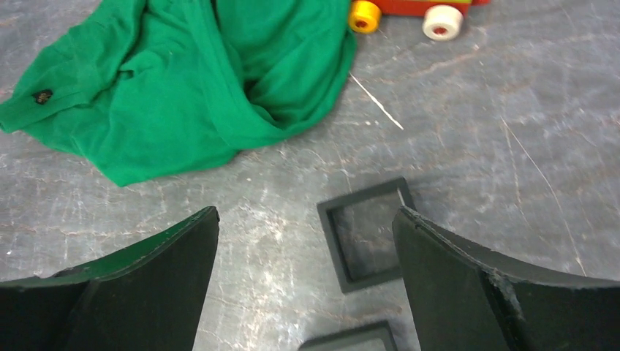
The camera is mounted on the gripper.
In 3D, how far are the fingertips from the green garment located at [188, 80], in centimeters? Number only. -> 20
